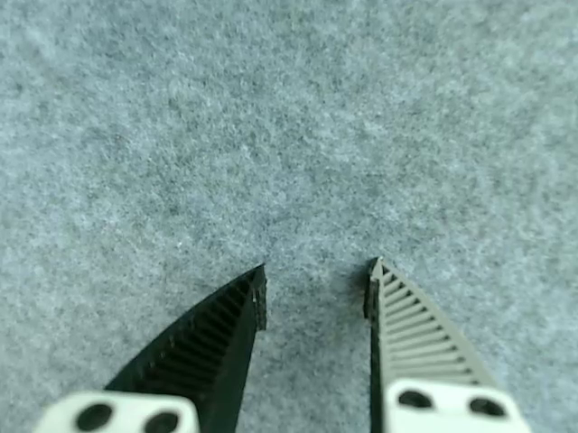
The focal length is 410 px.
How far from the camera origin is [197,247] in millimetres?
162

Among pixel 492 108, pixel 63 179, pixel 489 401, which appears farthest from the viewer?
pixel 63 179

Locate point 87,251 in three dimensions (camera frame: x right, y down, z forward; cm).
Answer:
(-8.2, 1.5, 16.8)

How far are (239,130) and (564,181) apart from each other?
0.115m

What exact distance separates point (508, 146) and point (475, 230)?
0.031 meters

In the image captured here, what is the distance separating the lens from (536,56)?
5.26 inches

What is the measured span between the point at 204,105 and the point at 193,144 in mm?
15

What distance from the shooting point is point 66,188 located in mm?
164

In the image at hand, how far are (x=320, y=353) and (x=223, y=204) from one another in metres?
0.071

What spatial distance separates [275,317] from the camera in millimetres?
163

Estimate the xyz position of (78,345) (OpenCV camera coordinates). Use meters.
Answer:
(-0.091, 0.056, 0.177)

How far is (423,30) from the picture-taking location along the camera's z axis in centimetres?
13.7

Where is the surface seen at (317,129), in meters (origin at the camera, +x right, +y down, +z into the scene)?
(0.011, -0.031, 0.147)

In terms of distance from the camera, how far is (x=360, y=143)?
5.75 inches

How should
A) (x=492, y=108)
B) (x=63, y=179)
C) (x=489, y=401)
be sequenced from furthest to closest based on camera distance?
(x=63, y=179) → (x=492, y=108) → (x=489, y=401)

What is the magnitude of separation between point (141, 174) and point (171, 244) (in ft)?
0.097

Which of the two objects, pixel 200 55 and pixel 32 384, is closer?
pixel 200 55

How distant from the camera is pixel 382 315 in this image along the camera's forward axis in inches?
4.03

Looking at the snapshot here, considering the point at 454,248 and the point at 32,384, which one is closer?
the point at 454,248

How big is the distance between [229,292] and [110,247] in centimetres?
7.4

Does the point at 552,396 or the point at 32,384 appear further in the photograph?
the point at 32,384

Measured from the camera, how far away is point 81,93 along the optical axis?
156 mm

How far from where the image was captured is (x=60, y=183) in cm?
16.4
